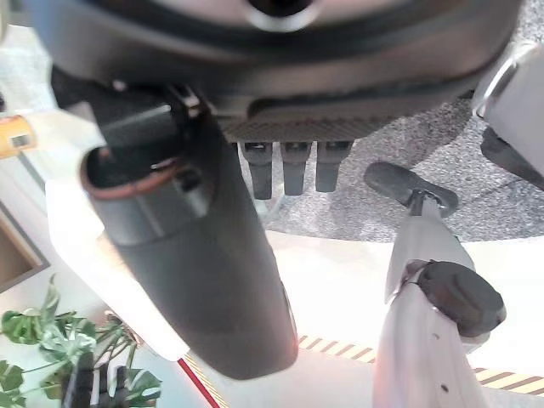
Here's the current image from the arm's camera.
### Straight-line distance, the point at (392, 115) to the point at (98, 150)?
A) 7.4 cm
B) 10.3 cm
A)

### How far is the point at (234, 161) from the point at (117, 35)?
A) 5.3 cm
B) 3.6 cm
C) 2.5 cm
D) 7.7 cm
B)

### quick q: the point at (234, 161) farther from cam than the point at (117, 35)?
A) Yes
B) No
A)

